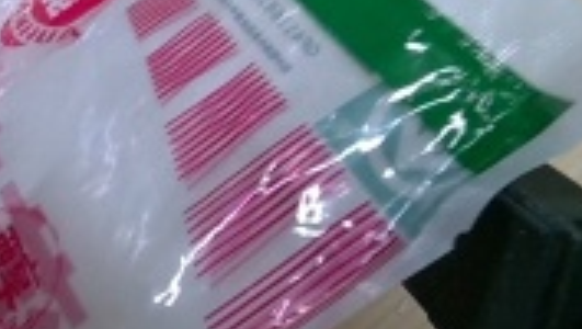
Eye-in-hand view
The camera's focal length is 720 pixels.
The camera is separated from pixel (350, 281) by 87 millimeters.
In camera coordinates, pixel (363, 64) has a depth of 101 millimeters.
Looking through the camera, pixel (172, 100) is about 92 millimeters away.
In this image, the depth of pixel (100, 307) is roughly 84 millimeters.
